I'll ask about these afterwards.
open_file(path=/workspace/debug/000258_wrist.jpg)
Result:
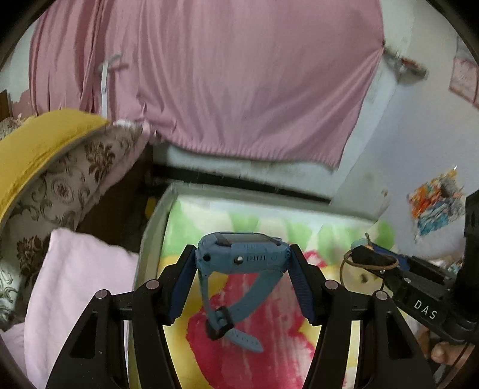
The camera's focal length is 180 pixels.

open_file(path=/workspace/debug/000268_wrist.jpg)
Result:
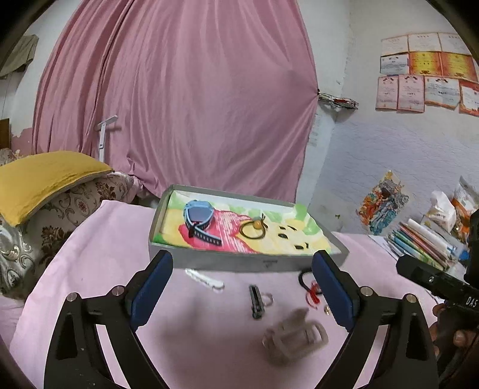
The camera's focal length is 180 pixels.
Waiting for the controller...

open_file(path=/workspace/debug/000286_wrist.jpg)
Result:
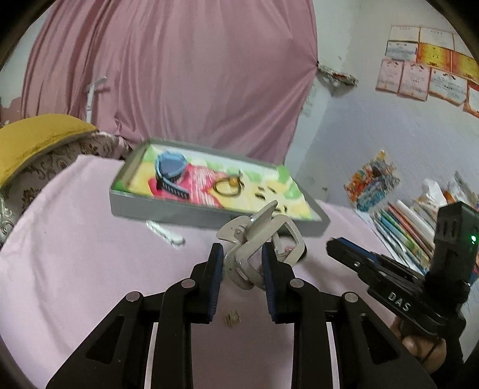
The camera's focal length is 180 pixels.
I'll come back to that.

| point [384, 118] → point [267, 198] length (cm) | 102.1 |
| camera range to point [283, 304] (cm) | 6.5 |
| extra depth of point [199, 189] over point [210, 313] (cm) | 25.1 |
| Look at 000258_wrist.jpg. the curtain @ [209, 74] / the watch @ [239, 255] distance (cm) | 97.5 |
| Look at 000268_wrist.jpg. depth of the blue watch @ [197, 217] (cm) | 32.5 |
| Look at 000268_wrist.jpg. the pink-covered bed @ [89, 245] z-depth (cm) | 19.6 |
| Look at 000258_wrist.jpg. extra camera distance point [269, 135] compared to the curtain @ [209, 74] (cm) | 26.6 |
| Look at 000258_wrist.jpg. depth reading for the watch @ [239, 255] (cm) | 9.4 |
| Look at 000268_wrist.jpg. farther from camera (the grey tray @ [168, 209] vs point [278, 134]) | point [278, 134] |
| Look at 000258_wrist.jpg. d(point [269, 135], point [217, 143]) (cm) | 31.4 |
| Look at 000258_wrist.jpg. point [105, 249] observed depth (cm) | 14.9 |
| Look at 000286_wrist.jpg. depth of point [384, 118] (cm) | 76.3 |
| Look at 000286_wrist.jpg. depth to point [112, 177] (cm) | 25.6 |
